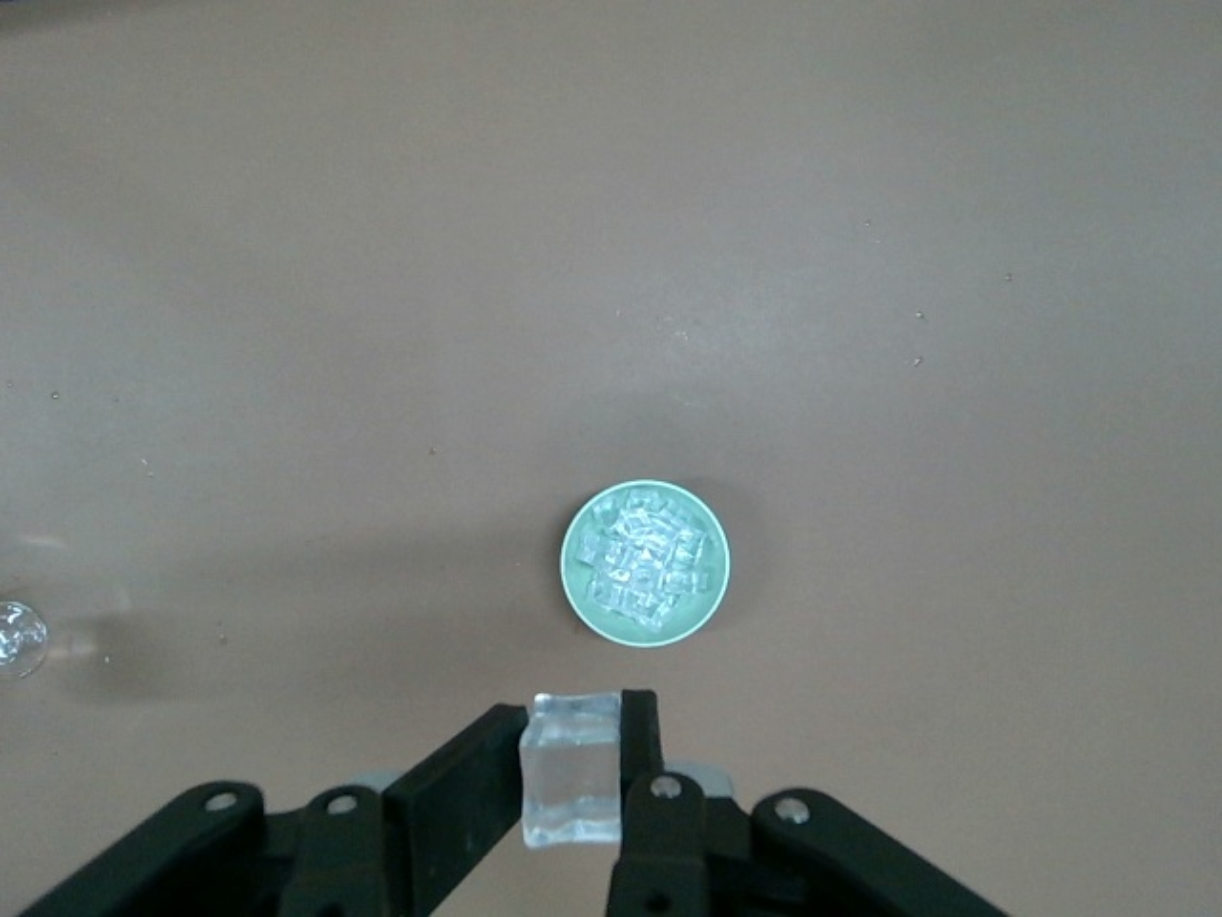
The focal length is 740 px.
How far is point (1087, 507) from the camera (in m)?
0.64
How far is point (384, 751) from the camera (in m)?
0.66
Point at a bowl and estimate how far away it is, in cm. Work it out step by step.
Pixel: (577, 575)
Opposite edges: (560, 563), (730, 563)
Apparent size = 730 − 560 = 170 px
Actual size ≈ 13.6 cm
Depth = focal length × actual size ÷ apparent size = 740 × 13.6 ÷ 170 = 59.2 cm
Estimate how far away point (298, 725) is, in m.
0.65
